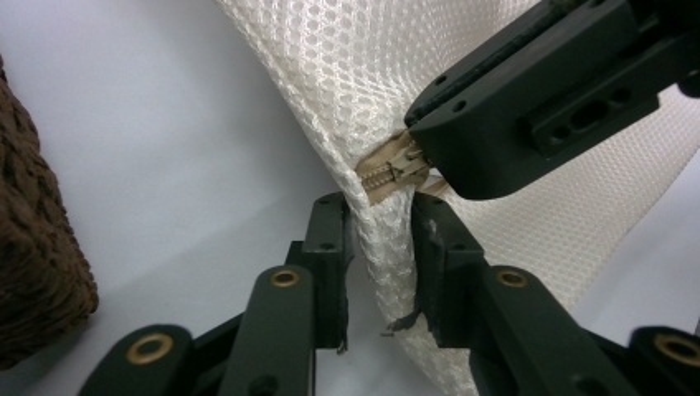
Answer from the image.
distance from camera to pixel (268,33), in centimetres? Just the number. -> 9.1
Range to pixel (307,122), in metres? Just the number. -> 0.086
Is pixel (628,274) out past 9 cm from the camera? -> Yes
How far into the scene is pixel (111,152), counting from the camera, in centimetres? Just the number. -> 11.6
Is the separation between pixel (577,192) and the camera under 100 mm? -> No
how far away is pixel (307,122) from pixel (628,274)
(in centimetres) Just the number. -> 17.8
